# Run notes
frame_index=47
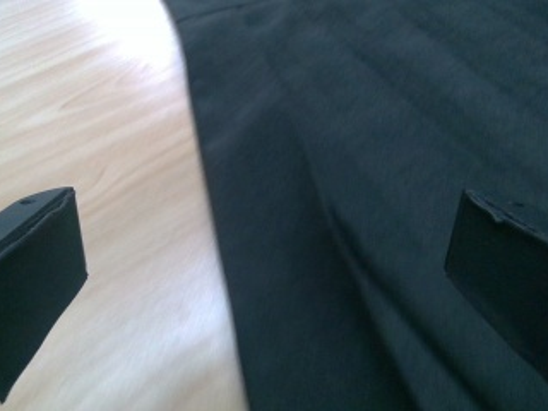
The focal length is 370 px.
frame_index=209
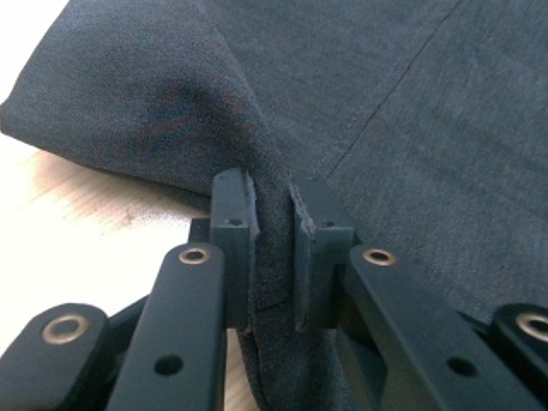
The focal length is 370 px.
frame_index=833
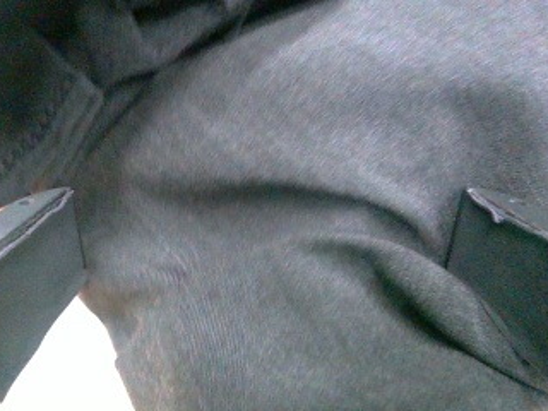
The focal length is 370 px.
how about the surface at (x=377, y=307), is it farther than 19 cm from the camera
No.
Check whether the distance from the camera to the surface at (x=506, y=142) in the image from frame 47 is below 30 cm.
Yes.
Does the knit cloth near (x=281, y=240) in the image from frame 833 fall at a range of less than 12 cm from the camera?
Yes.
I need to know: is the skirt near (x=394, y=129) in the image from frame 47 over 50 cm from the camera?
No.
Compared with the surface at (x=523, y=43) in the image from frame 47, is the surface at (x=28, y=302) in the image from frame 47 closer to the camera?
Yes.
